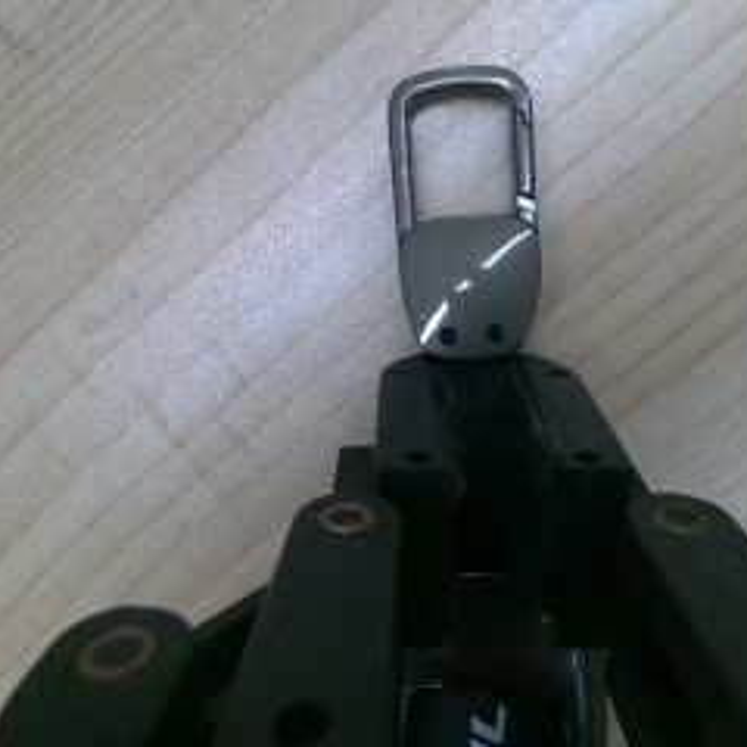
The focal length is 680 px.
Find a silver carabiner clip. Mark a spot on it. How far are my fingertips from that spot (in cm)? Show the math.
Where the fingertips would meet: pixel (462, 418), depth ≈ 11.4 cm
Silver carabiner clip: pixel (471, 256), depth ≈ 8.3 cm
Forward = object depth − fingertip depth = 8.3 − 11.4 = -3.1 cm
Right of the fingertips ≈ -0.1 cm
Down from the fingertips ≈ -2.2 cm
Total distance = √(forward² + right² + down²) = √((-3.1)² + (-0.1)² + (-2.2)²) = 3.8 cm
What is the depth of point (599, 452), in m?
0.074
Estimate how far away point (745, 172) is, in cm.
10.2
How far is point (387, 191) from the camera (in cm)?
10.6
